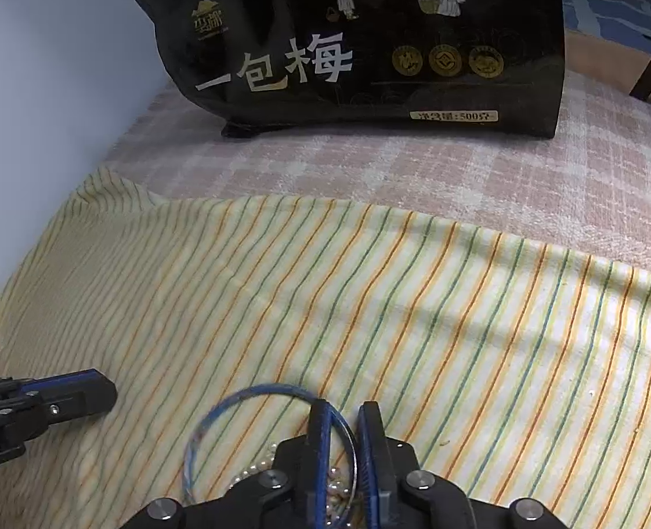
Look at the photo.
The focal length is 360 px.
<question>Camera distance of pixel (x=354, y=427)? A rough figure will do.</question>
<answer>Pixel (x=354, y=427) sits about 11 cm away.</answer>
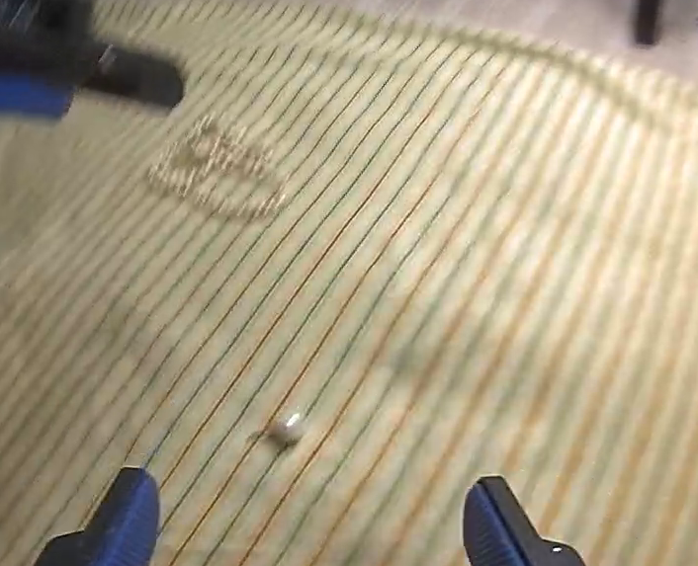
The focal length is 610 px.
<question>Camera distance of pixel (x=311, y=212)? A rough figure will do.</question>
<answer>Pixel (x=311, y=212) sits about 24 cm away.</answer>
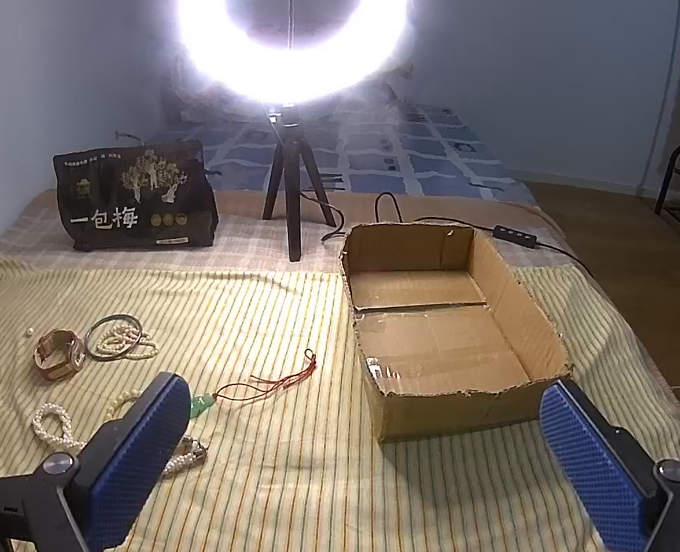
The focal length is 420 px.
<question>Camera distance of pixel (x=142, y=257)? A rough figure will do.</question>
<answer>Pixel (x=142, y=257) sits about 55 cm away.</answer>
